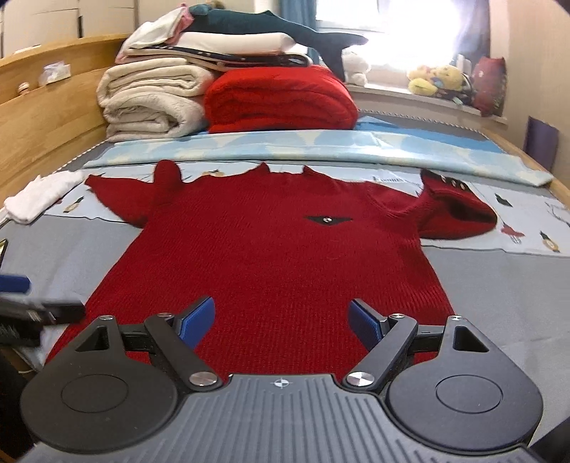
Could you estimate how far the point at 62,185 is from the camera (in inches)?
24.33

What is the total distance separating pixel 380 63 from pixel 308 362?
2302mm

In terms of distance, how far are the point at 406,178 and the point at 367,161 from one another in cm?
13.1

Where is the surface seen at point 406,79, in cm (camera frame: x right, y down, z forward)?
(94.2, -122.4, 160.6)

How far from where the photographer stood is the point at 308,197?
51.4 centimetres

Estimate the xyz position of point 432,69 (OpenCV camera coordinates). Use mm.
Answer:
(848, -964, 1106)

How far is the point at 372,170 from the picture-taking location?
64.1cm

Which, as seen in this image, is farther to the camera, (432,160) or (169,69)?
(169,69)

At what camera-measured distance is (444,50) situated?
1.341 m

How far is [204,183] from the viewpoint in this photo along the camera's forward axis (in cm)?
56.0

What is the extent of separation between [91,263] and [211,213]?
9.68 inches

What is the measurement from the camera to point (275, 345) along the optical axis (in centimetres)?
26.1

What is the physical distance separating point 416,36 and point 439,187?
2045 millimetres

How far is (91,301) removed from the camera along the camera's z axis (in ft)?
0.982

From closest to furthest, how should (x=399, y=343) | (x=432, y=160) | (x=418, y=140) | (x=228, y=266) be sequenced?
1. (x=399, y=343)
2. (x=228, y=266)
3. (x=432, y=160)
4. (x=418, y=140)

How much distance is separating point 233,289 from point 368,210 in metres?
0.282

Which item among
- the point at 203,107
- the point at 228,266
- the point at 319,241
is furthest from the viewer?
the point at 203,107

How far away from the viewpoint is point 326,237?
410 mm

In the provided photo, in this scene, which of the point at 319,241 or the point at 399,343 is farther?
the point at 319,241

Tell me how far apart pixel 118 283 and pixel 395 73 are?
2.172m

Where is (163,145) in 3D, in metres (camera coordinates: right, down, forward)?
(-0.455, -0.360, 0.902)

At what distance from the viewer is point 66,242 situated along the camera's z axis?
1.424ft

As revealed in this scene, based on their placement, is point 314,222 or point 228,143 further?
point 228,143
